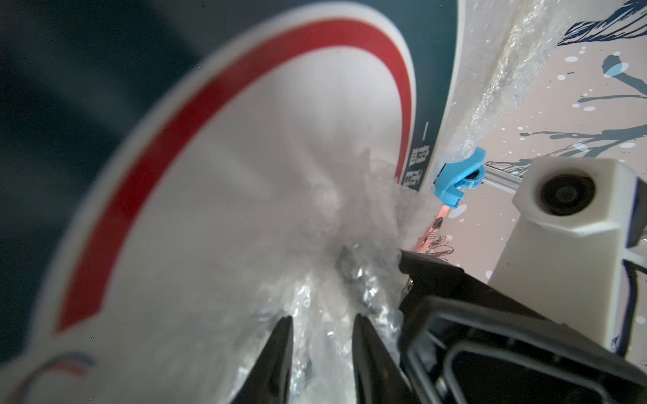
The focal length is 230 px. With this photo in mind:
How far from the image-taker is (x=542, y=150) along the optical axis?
580mm

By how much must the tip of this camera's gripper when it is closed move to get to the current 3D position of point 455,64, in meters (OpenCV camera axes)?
(0.058, -0.106, 0.004)

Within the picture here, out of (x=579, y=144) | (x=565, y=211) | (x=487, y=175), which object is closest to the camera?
(x=565, y=211)

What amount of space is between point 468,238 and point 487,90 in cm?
66.0

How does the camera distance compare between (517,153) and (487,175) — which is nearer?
(517,153)

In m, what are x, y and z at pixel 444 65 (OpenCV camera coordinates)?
(0.051, -0.052, 0.094)

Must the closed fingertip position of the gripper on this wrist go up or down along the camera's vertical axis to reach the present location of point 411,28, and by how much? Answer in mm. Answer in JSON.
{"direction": "up", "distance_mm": 99}

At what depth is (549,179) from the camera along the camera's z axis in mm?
119

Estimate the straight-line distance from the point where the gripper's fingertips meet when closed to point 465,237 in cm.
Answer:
80.2

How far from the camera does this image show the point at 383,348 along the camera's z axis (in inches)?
3.00

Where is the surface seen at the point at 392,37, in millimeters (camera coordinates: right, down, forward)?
(21, -44, 67)

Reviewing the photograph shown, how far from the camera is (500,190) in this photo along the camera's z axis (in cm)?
74.4

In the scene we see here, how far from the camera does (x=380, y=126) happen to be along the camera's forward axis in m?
0.092

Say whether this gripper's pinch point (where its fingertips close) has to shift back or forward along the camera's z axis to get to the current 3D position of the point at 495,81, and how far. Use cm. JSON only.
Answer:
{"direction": "forward", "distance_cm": 10.6}

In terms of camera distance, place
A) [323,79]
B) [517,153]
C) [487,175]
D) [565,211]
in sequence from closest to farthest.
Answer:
[323,79] < [565,211] < [517,153] < [487,175]

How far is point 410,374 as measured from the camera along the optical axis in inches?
3.17

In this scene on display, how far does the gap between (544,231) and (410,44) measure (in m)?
0.125

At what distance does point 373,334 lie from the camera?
82 millimetres

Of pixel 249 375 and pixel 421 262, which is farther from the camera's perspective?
pixel 421 262

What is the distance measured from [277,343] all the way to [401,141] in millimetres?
96

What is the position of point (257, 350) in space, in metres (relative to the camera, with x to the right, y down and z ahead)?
(-0.026, 0.057, 0.091)

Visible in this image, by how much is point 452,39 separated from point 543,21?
0.553 ft

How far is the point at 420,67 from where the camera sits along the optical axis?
0.085 metres

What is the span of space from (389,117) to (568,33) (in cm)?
49.6

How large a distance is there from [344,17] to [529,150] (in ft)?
2.554

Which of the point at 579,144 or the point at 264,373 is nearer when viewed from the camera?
the point at 264,373

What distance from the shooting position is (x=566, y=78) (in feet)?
1.357
